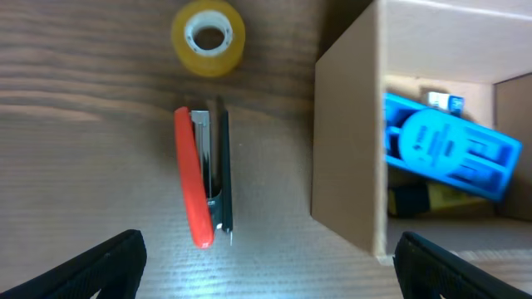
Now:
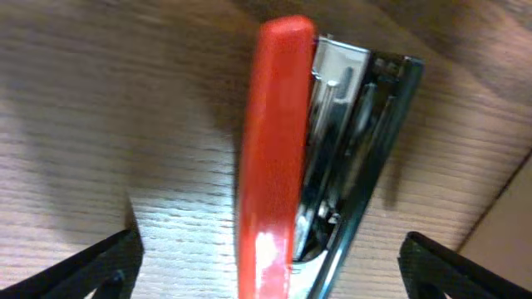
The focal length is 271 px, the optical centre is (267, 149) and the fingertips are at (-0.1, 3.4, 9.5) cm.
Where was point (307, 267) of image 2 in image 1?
[215, 199]
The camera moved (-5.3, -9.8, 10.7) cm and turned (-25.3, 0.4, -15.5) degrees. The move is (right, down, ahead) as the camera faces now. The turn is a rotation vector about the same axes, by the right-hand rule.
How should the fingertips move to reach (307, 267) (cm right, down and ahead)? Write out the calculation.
Match in image 1: (215, 199)
Lens distortion: small
With the camera's turn undone = (215, 199) rotated by (25.3, -0.4, 15.5) degrees = (216, 62)
Disparity in y = 62 - 267 = -205 px
Pixels from centre = 62 - 149 = -87 px
Depth = (focal length * move down - pixels from centre * move ahead) / disparity = (271 * (-9.8) - (-87) * 10.7) / (-205) = (-2655.8 - (-930.9)) / (-205) = -1724.9 / (-205) = 8.4 cm
Right of the camera = (x - centre x) * depth / focal length = (307 - 267) * 8.4 / 271 = 1.2 cm
Down from the camera = (y - centre y) * depth / focal length = (267 - 149) * 8.4 / 271 = 3.7 cm
From the fingertips = (right, down, depth) - fingertips = (1.2, 3.7, 8.4) - (-0.1, 3.4, 9.5) = (1.3, 0.3, -1.1) cm
Between the fingers? yes
